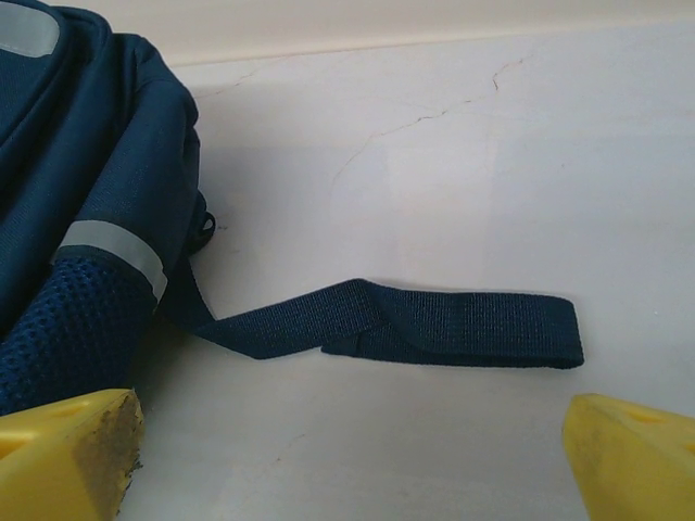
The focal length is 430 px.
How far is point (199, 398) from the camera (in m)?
0.184
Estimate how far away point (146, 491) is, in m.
0.162
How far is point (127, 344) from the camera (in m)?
0.150
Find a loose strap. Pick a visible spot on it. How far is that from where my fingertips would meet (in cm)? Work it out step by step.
Where the fingertips would meet: at (351, 413), depth ≈ 9.4 cm
Loose strap: at (434, 327), depth ≈ 17.3 cm
Forward = object depth - fingertip depth = 17.3 - 9.4 = 7.9 cm
Right of the fingertips ≈ 3.5 cm
Down from the fingertips ≈ -0.6 cm
Total distance = √(forward² + right² + down²) = √(7.9² + 3.5² + (-0.6)²) = 8.7 cm
